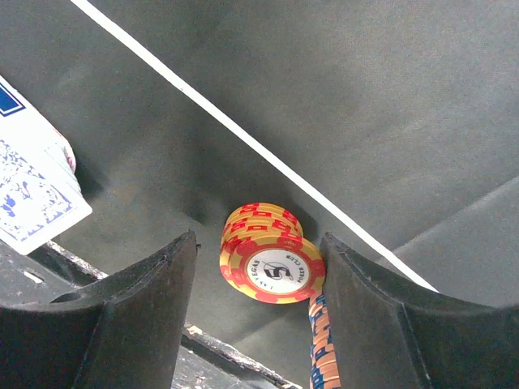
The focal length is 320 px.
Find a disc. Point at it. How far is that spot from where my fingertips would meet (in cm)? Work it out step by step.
Where the fingertips would meet: at (256, 240), depth ≈ 14.9 cm
Disc: at (274, 267), depth ≈ 13.1 cm
Forward = object depth - fingertip depth = 13.1 - 14.9 = -1.8 cm
Right of the fingertips ≈ 0.7 cm
Down from the fingertips ≈ 0.9 cm
Total distance = sqrt(forward^2 + right^2 + down^2) = sqrt((-1.8)^2 + 0.7^2 + 0.9^2) = 2.1 cm
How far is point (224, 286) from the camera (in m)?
0.188
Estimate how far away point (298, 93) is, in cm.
12.1
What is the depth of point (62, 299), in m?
0.073
